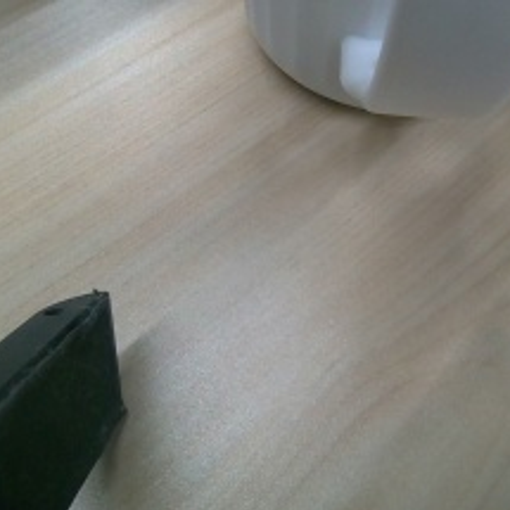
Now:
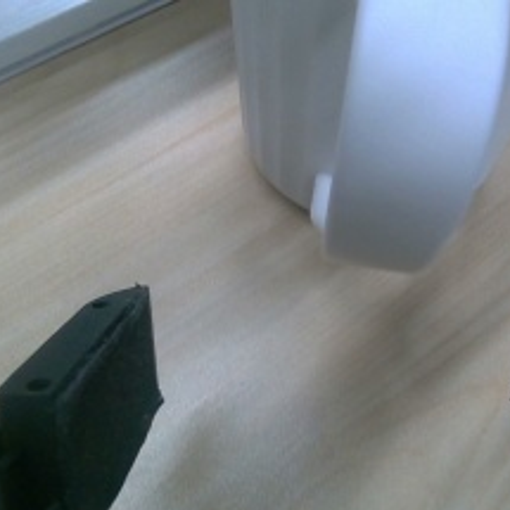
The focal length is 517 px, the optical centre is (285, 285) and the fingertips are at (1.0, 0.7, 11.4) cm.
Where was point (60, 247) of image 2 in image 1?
[37, 159]
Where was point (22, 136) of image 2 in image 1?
out of view
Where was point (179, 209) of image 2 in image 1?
[177, 109]
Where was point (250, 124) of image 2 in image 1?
[257, 12]
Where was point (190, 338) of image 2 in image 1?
[203, 247]
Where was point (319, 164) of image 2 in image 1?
[348, 30]
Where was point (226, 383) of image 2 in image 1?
[249, 296]
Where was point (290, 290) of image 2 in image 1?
[317, 189]
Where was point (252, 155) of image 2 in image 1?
[261, 45]
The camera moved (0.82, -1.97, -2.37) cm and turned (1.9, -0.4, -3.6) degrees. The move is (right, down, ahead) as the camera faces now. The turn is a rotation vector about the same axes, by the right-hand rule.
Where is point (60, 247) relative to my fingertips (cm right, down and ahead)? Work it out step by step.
Match in image 1: (37, 159)
Lens distortion: small
With the camera's turn undone = (37, 159) rotated by (-1.9, 0.4, 3.6) degrees = (51, 162)
Disparity in y = 162 - 247 = -85 px
Pixels from centre = 162 - 285 = -123 px
Depth = (focal length * move down - pixels from centre * move ahead) / disparity = (517 * (-1.97) - (-123) * (-2.37)) / (-85) = (-1018.49 - 291.51) / (-85) = -1310 / (-85) = 15.4 cm
Right of the camera = (x - centre x) * depth / focal length = (60 - 285) * 15.4 / 517 = -6.7 cm
Down from the camera = (y - centre y) * depth / focal length = (247 - 285) * 15.4 / 517 = -1.1 cm
Offset = (right, down, depth) - fingertips = (-6.7, -1.1, 15.4) - (1.0, 0.7, 11.4) = (-7.7, -1.8, 4.0) cm
Is that point where the fingertips would close? no
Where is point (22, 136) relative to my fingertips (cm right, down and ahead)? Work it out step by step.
Match in image 1: out of view, so can't triangulate
Depth: about 17.0 cm
Right of the camera = (x - centre x) * depth / focal length = (22 - 285) * 17.0 / 517 = -8.6 cm
Down from the camera = (y - centre y) * depth / focal length = (136 - 285) * 17.0 / 517 = -4.9 cm
Offset = (right, down, depth) - fingertips = (-8.6, -4.9, 17.0) - (1.0, 0.7, 11.4) = (-9.6, -5.6, 5.6) cm
Is that point where the fingertips would close? no
